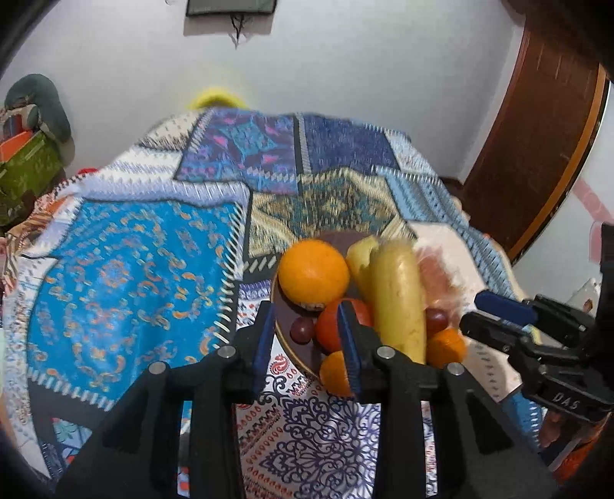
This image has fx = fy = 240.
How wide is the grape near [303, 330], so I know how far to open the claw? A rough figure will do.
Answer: About 19 mm
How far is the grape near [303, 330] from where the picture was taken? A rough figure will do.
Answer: About 176 mm
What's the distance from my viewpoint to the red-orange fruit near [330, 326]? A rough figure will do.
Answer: About 163 mm
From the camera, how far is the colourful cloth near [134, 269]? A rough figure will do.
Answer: About 178 mm
